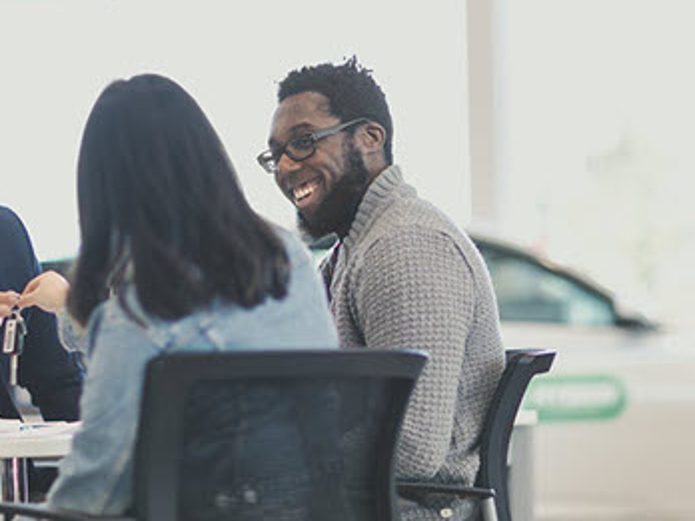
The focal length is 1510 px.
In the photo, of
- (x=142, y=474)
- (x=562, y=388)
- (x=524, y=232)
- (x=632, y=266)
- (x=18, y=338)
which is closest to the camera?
(x=142, y=474)

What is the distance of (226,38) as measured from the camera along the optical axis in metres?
8.44

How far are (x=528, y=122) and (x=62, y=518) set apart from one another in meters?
6.62

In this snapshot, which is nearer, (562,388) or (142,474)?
(142,474)

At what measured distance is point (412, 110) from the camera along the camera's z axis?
819 cm

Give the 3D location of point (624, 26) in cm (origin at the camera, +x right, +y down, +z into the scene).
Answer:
(173, -146, 954)

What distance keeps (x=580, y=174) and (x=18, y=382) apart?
365 inches

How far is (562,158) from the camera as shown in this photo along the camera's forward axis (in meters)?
11.4

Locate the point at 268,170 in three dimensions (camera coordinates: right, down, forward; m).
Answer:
(-0.15, -0.18, 2.95)

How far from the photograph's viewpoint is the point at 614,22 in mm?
9504

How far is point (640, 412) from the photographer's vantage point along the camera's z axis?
606 centimetres

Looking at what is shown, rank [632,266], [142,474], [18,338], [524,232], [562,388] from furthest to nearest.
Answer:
[632,266]
[524,232]
[562,388]
[18,338]
[142,474]

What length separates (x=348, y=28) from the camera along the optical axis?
829 cm

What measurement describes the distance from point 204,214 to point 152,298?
132mm

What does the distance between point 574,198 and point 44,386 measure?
364 inches

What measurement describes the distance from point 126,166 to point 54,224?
6805 millimetres

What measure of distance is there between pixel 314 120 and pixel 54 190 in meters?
5.86

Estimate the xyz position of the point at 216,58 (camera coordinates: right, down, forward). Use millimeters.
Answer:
(-729, -1124, 8423)

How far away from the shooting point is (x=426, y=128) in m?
8.15

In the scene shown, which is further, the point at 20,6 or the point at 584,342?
the point at 20,6

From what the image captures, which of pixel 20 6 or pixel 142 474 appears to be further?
pixel 20 6

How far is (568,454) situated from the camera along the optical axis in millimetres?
6092

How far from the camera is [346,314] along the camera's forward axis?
269 centimetres
